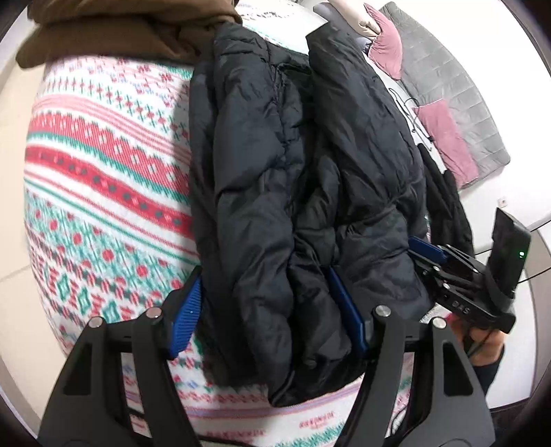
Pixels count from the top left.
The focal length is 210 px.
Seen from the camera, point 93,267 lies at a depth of 3.5 inches.
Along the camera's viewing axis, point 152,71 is 5.8 inches out.
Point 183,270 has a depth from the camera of 4.8 inches.
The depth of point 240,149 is 4.3 inches.
